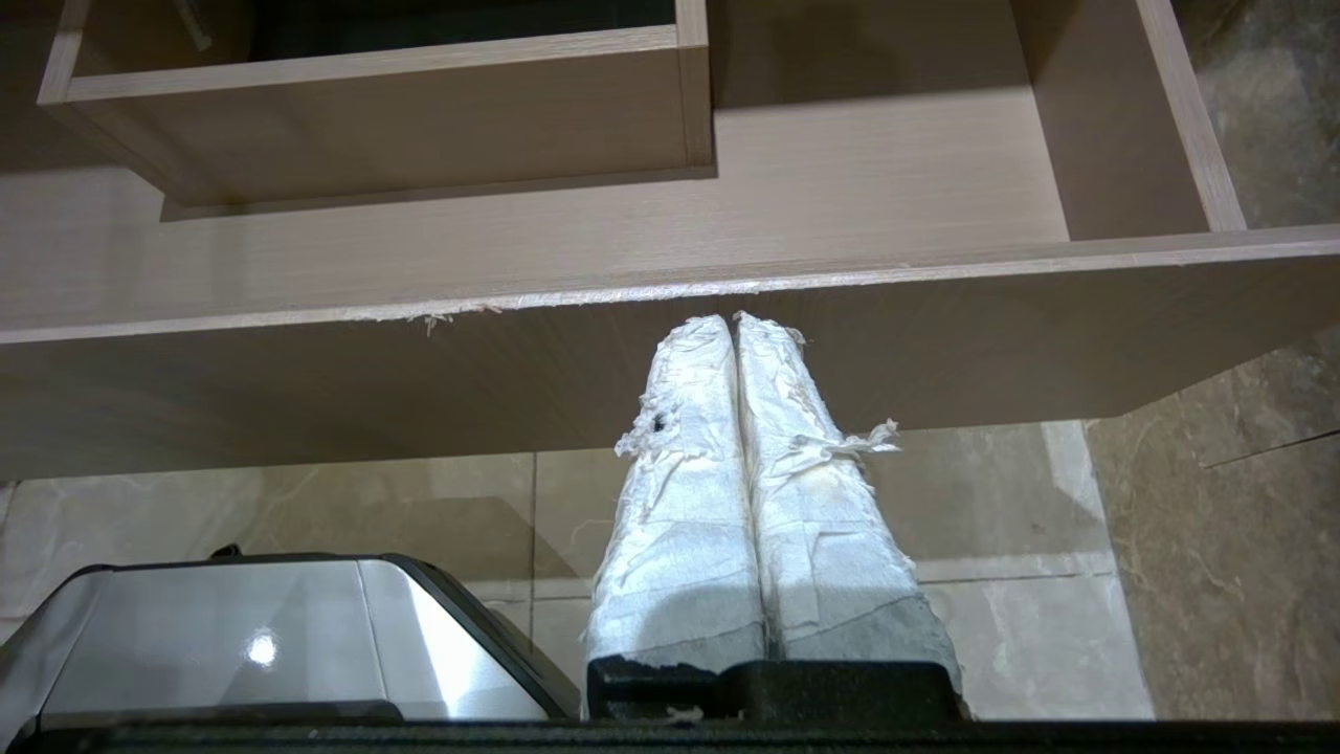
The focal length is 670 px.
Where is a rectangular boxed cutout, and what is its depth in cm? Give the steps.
Location: (419, 115)
Endpoints: (43, 107), (710, 107)
Size in pixels = 710 - 43 = 667 px
Actual size ≈ 40.2 cm
Depth = focal length × actual size / size in pixels = 670 × 40.2 / 667 = 40.4 cm
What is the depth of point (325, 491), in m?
0.68
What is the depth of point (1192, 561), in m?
0.52
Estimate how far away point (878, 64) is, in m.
0.50
